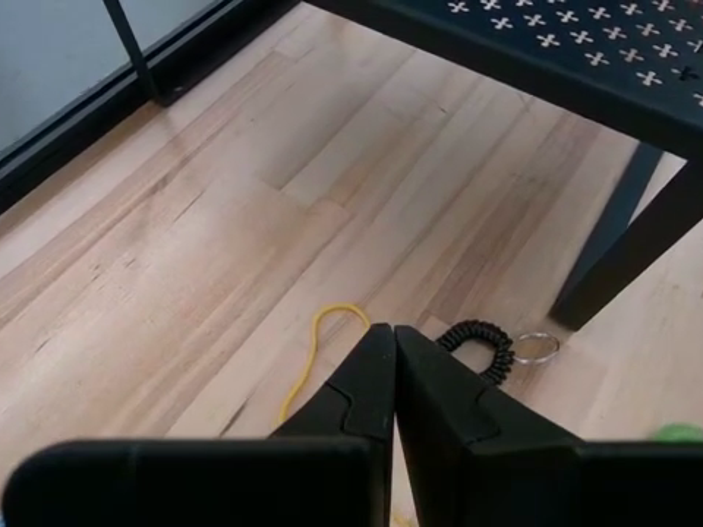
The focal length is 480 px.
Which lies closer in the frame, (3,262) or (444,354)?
(444,354)

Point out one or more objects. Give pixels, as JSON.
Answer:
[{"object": "thin yellow rubber band", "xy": [314, 347]}, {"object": "black coiled ring", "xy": [479, 347]}]

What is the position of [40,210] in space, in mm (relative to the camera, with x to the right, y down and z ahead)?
(-193, -33, 292)

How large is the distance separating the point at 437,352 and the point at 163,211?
0.24 m

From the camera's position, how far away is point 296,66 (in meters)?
0.36

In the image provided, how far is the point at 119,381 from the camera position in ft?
0.78

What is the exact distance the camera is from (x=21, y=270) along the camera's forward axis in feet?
0.89

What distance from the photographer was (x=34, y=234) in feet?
0.93

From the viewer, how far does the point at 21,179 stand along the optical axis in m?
0.29

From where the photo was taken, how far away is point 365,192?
0.964 ft

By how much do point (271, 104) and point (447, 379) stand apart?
30.0 cm

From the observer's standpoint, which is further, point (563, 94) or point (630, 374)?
point (630, 374)

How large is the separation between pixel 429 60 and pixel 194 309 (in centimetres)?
25.0

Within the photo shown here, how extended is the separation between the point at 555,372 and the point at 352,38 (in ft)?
0.94

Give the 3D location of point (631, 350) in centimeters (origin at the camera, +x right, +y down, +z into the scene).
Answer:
(14.2, 4.4, 23.8)

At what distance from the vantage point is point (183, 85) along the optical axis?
1.139 feet

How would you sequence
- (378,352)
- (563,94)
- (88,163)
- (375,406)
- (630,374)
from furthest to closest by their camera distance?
(88,163), (630,374), (563,94), (378,352), (375,406)

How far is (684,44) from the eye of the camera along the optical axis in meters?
0.15
